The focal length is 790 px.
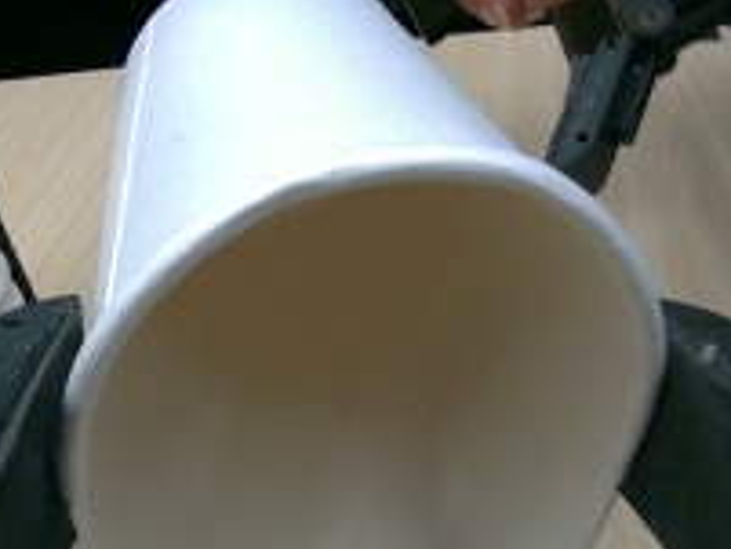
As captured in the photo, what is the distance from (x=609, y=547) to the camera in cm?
21.6

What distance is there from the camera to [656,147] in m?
0.366

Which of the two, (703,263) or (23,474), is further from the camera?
(703,263)

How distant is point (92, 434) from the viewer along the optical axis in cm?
8.0

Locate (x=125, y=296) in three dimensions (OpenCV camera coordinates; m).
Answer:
(-0.022, 0.002, 0.070)

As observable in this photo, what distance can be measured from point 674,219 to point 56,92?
388 mm

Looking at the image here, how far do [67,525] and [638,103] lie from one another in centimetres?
17.1

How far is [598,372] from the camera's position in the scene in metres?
0.086

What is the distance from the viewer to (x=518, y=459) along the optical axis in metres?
0.094

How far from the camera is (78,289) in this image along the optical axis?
0.339m

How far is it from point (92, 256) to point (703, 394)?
0.322 metres

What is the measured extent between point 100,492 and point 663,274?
25.9 centimetres

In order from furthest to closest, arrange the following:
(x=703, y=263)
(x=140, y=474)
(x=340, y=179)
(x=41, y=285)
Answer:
1. (x=41, y=285)
2. (x=703, y=263)
3. (x=140, y=474)
4. (x=340, y=179)

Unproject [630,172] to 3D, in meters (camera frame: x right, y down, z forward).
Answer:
(0.113, -0.044, 0.352)

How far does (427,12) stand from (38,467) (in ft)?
0.727

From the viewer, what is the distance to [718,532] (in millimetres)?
81

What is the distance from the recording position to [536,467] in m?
0.093

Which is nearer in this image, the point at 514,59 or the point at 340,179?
the point at 340,179

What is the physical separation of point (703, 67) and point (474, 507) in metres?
0.377

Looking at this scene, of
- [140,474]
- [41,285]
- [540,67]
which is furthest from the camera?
[540,67]

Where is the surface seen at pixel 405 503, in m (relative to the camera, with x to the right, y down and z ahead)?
(0.005, 0.028, 0.097)

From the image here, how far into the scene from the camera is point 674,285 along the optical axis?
0.970 feet

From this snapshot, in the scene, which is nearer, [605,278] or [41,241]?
[605,278]
